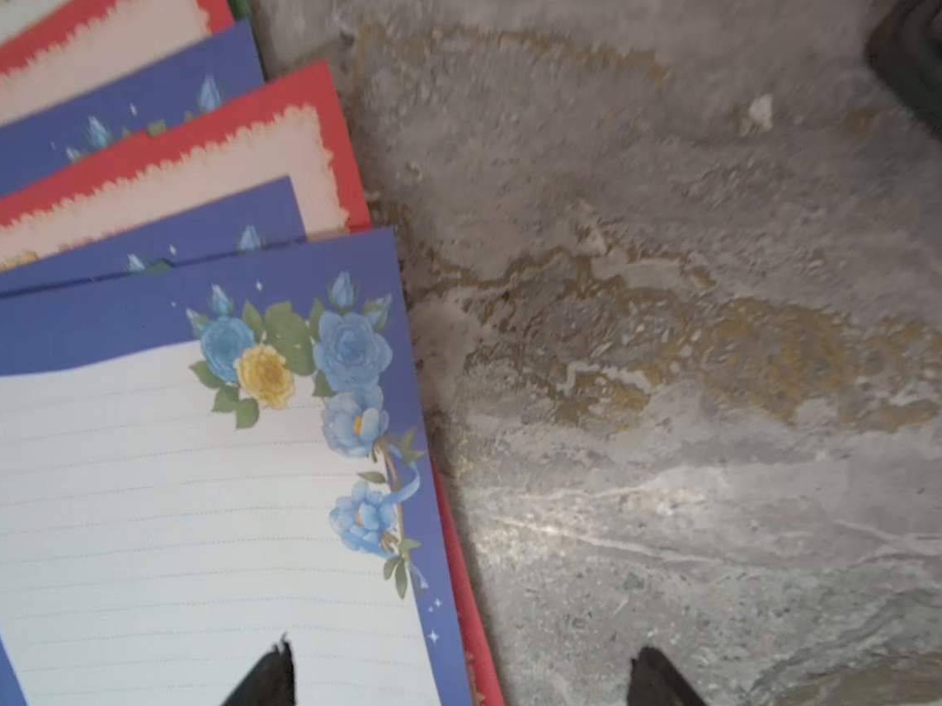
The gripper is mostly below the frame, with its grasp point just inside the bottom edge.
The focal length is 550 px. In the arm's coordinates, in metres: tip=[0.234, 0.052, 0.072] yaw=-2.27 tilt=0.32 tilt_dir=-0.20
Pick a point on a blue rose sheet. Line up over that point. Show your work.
Blue rose sheet: at (169, 432)
Going straight down, the gripper lands at: (504, 519)
Offset right in the picture ≈ -0.098 m
Offset up in the picture ≈ 0.020 m
Picture right, in the arm's axes = (cos(yaw), sin(yaw)) = (cos(-2.27), sin(-2.27)) = (-0.644, -0.765)
Picture up, in the arm's axes = (-sin(yaw), cos(yaw)) = (0.765, -0.644)
Move = offset right × picture right + offset up × picture up = -0.098 × (-0.644, -0.765) + 0.020 × (0.765, -0.644) = (0.078, 0.062) m
New position = tip + move = (0.234, 0.052) + (0.078, 0.062) = (0.312, 0.114) m
Distance to move = √(0.078² + 0.062²) = 0.100 m
Lined up before moving (within 0.02 m)? 0.100 ≥ 0.02, so no
